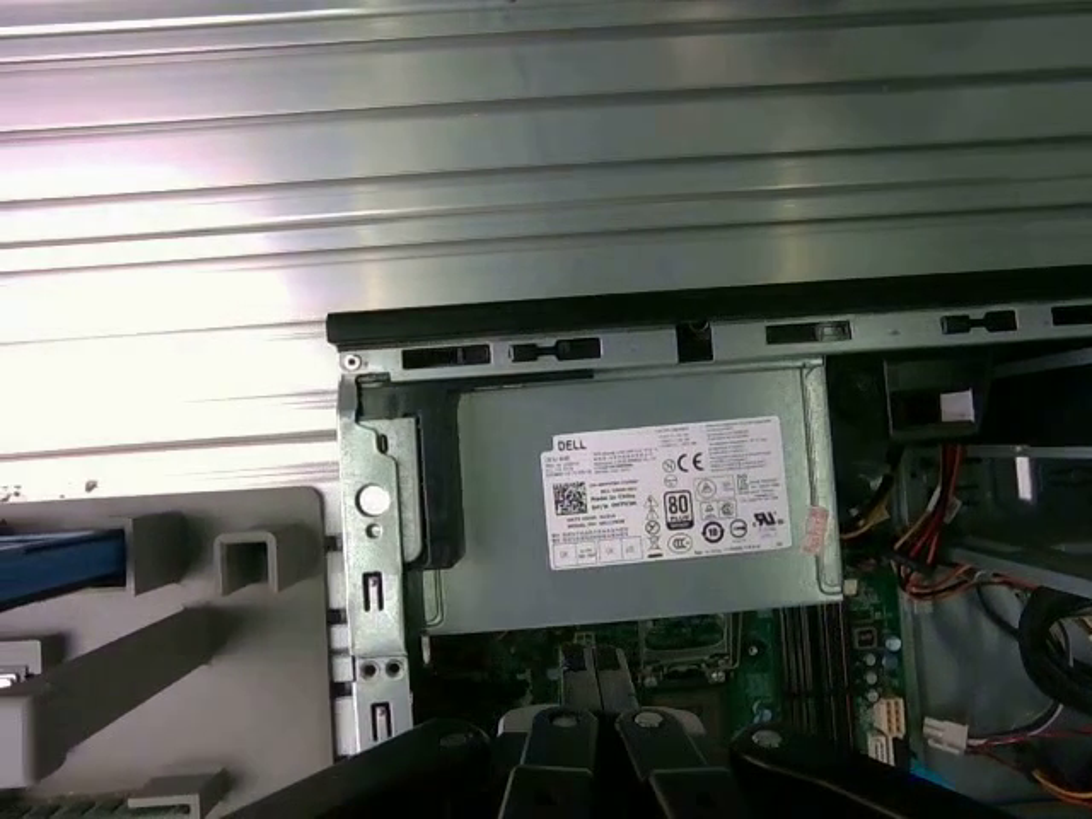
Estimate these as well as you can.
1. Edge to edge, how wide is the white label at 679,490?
Approximately 0.042 meters.
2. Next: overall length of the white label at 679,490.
Approximately 0.077 meters.
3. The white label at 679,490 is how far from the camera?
Approximately 0.215 meters.
